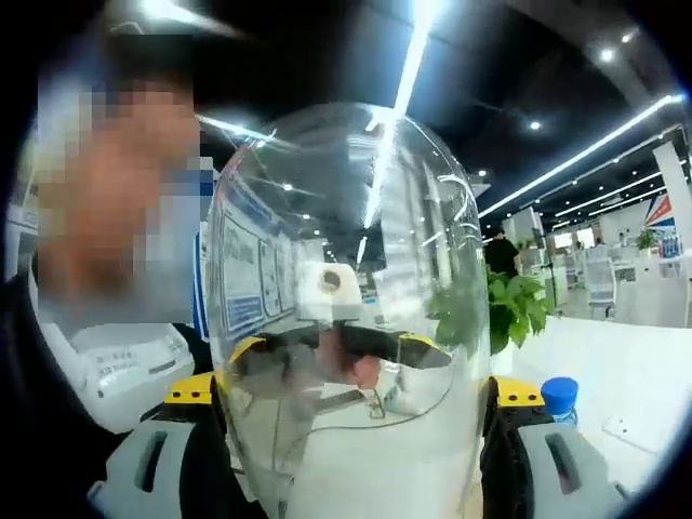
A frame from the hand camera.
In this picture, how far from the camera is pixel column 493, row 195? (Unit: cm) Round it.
About 381 cm.
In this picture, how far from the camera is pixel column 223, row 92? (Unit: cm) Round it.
About 147 cm.
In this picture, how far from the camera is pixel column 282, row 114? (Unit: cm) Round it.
About 198 cm.
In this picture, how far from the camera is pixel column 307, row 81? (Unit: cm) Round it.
About 163 cm.
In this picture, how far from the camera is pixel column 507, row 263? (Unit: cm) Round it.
About 322 cm.
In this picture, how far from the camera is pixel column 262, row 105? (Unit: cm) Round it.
About 180 cm.
